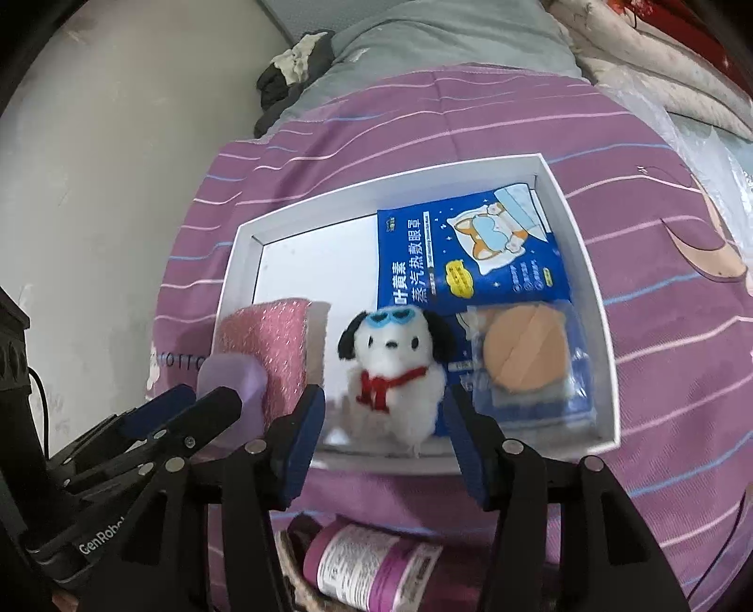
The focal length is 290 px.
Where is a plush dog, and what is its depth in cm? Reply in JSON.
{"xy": [396, 372], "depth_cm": 14.8}
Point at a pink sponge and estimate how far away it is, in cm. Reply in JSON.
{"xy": [268, 339], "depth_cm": 18.4}
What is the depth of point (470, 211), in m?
0.197
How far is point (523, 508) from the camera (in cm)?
5.1
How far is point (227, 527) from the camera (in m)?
0.044
